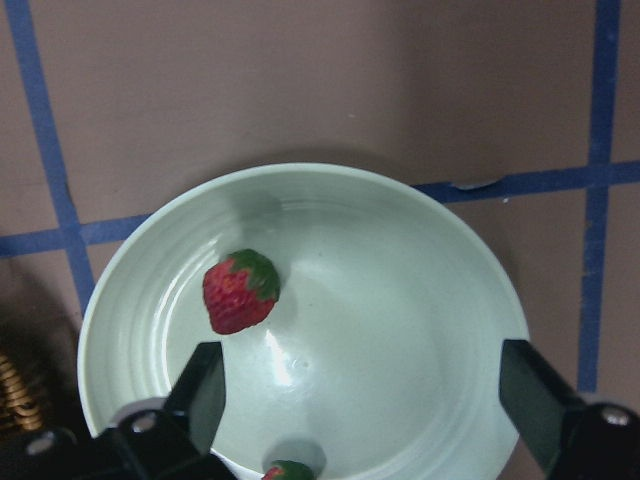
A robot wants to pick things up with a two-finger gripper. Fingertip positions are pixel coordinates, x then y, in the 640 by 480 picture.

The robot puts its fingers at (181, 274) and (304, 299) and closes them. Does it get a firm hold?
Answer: Yes

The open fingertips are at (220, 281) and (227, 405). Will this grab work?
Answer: No

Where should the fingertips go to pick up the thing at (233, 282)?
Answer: [[188, 253], [297, 313]]

